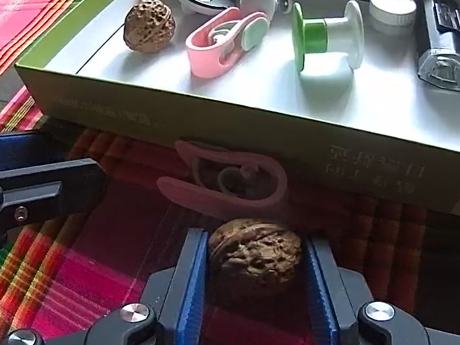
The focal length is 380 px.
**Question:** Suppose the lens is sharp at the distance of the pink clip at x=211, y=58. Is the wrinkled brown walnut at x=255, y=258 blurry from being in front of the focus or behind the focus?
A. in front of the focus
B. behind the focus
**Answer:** A

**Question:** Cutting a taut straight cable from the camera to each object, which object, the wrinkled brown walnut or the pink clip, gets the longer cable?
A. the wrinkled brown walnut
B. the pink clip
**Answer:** B

